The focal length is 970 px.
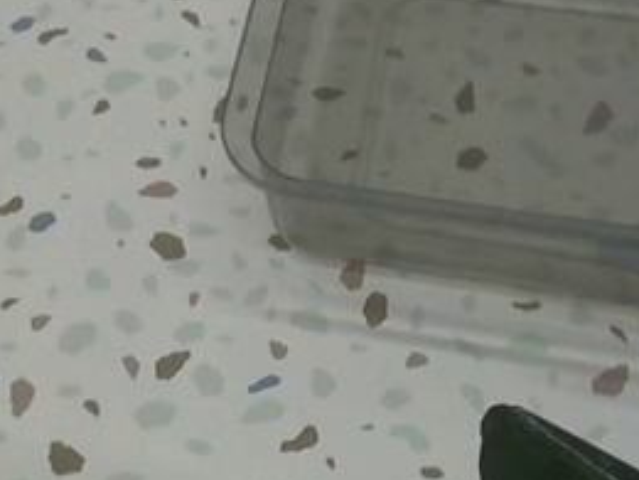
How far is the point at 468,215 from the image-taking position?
1.357 ft

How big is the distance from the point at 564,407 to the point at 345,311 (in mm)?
113

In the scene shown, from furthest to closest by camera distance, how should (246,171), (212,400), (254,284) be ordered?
1. (254,284)
2. (212,400)
3. (246,171)

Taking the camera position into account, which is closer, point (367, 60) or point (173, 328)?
point (173, 328)

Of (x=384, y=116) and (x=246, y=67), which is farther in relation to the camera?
(x=384, y=116)

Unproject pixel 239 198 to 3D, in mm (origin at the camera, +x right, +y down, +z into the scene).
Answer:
(-44, -22, 527)

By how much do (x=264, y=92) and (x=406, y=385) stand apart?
154mm

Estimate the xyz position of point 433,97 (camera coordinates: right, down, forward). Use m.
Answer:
(0.064, -0.081, 0.575)

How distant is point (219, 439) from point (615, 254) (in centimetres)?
19.1

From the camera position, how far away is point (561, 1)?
24.65 inches

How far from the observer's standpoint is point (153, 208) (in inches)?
20.45

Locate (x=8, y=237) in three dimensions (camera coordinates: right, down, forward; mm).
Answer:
(-166, -2, 503)

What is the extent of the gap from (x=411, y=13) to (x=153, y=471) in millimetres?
331

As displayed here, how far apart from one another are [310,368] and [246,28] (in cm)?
16.6

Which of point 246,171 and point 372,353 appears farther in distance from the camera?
point 372,353

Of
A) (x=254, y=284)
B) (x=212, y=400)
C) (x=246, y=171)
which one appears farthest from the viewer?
(x=254, y=284)

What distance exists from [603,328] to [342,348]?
0.13 meters

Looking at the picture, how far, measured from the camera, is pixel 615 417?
462 millimetres

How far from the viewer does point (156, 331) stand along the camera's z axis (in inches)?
18.69

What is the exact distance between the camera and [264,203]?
20.70 inches

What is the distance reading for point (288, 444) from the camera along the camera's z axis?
44.4 cm

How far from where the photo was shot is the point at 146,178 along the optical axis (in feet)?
1.75

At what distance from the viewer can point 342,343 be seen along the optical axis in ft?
1.56
